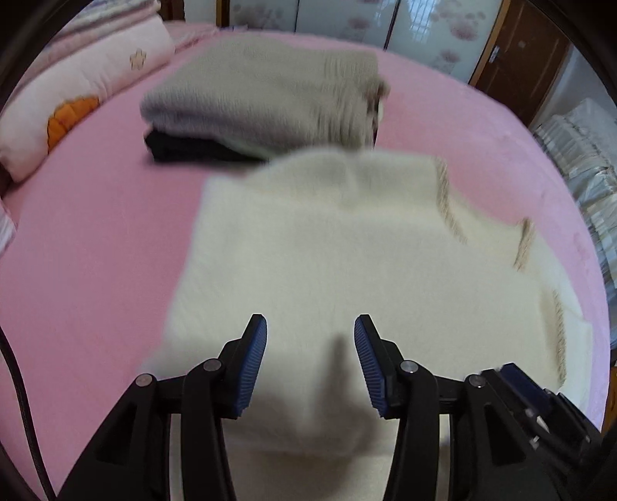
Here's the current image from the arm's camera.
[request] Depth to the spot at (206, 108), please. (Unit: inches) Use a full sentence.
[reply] From the lens, the spot at (206, 108) is about 5.8 inches away.
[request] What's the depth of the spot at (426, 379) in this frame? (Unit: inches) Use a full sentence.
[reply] The depth of the spot at (426, 379) is 2.6 inches.
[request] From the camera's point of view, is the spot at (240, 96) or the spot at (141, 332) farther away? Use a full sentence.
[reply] Between the spot at (141, 332) and the spot at (240, 96), the one lying at greater depth is the spot at (240, 96).
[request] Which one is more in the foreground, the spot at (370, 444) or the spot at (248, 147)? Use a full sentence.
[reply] Out of the spot at (370, 444) and the spot at (248, 147), closest to the camera is the spot at (370, 444).
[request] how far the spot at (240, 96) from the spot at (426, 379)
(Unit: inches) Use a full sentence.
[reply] The vector from the spot at (240, 96) to the spot at (426, 379) has a length of 8.7 inches.
